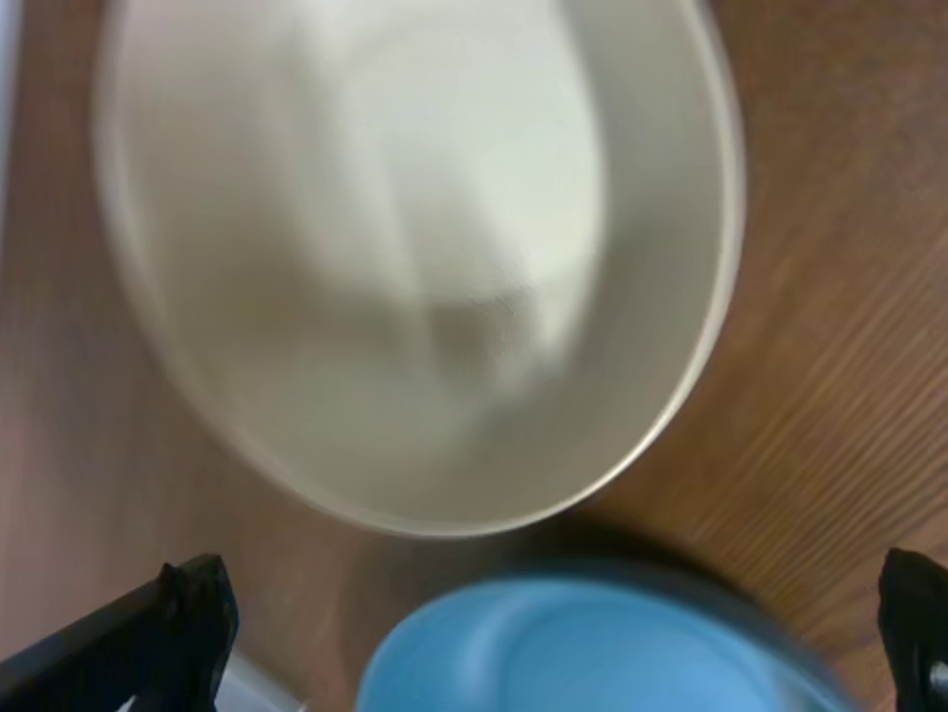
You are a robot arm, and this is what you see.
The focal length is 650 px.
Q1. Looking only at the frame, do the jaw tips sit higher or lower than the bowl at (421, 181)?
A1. lower

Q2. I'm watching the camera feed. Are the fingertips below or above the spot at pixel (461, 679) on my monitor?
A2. above

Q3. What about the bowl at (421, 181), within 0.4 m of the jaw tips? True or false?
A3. true

